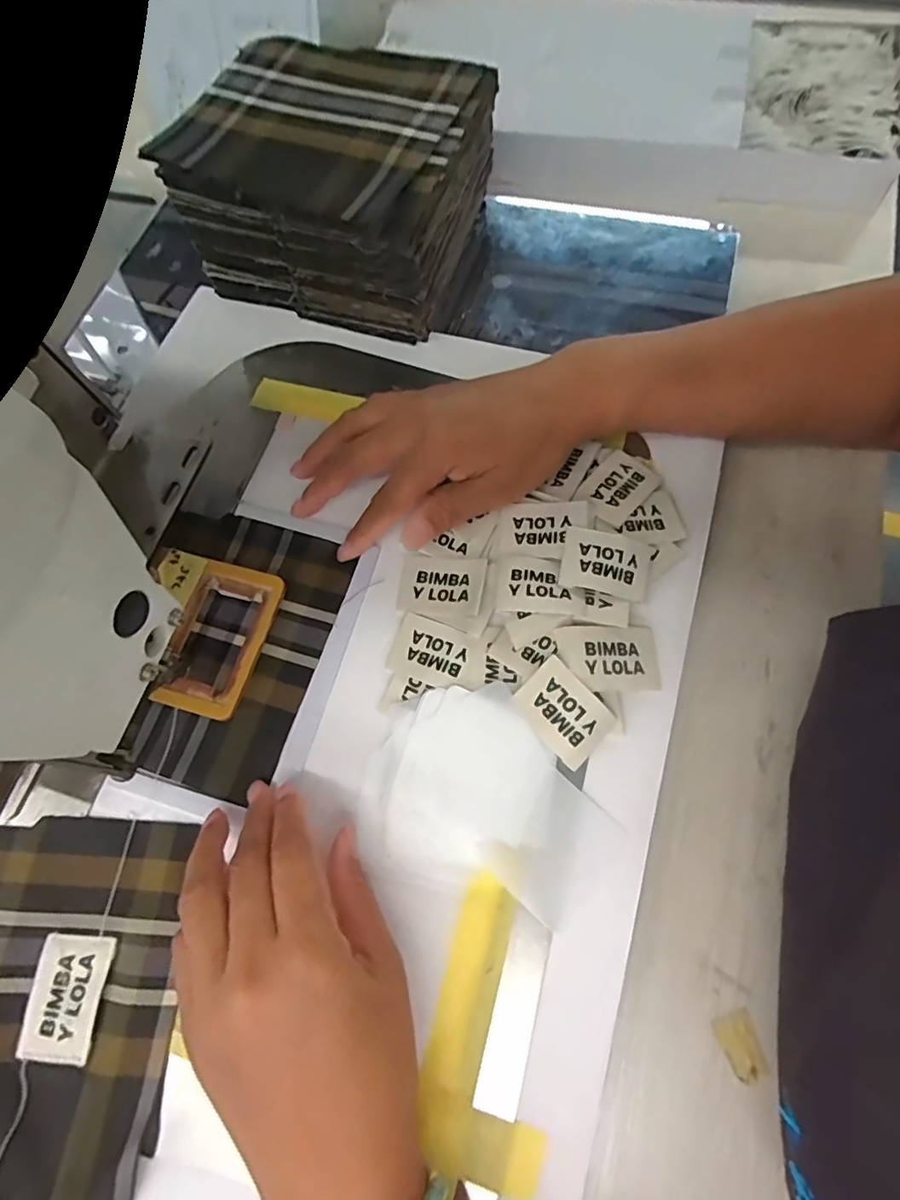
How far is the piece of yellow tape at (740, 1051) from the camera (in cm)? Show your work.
Endpoints: (726, 1012), (757, 1082)
True span ~ 3.5 cm
Apparent span = sqrt((757 - 726)**2 + (1082 - 1012)**2) = 77 px
Focal length ~ 540 px
Distance = focal length * true span / apparent span = 540 * 3.5 / 77 = 24.5 cm
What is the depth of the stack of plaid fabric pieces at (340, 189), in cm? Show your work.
Endpoints: (139, 156), (492, 156)
True span ~ 24.0 cm
Apparent span = 492 - 139 = 353 px
Distance = focal length * true span / apparent span = 540 * 24.0 / 353 = 36.7 cm
